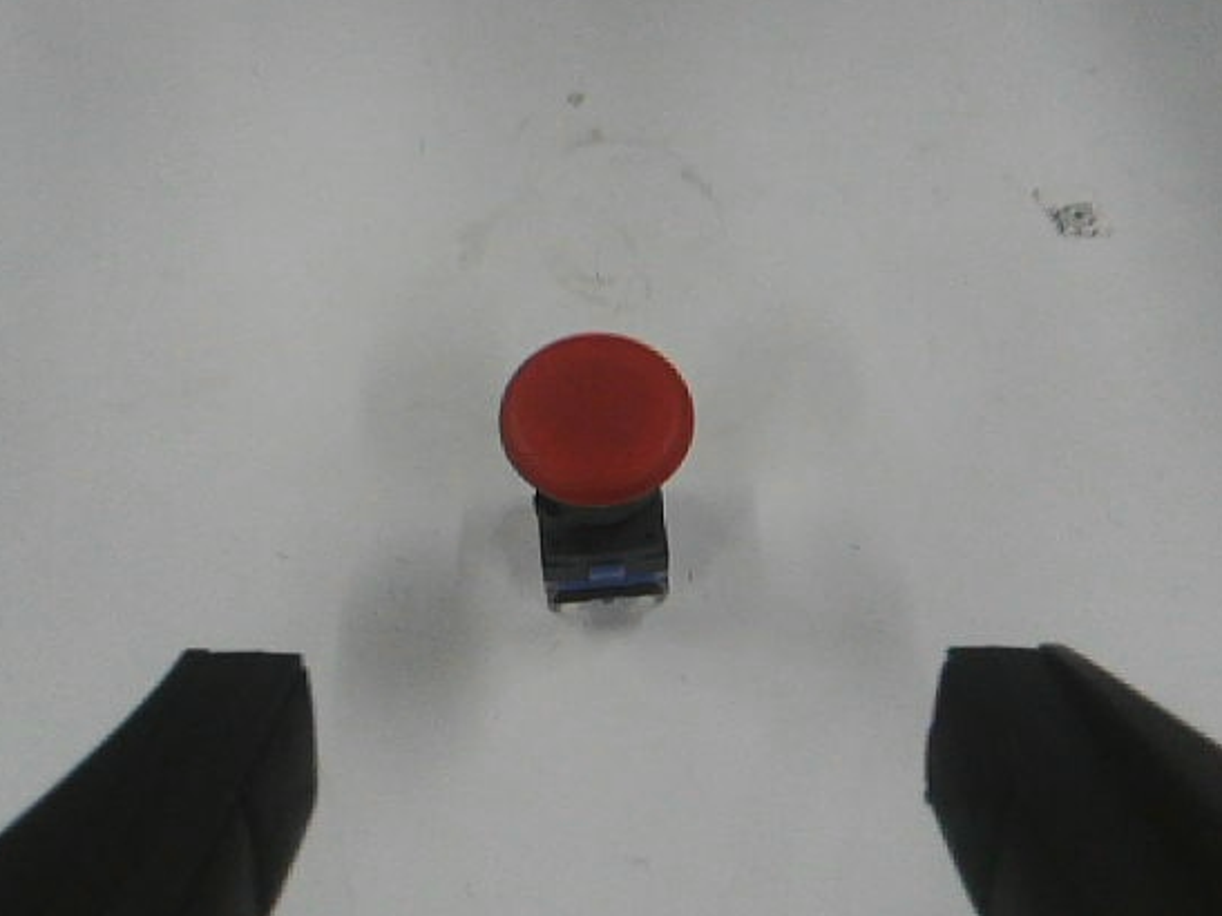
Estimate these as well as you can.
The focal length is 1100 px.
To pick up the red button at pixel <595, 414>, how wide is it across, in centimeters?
Probably around 3.6 centimeters.
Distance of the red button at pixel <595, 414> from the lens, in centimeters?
Around 20.8 centimeters.
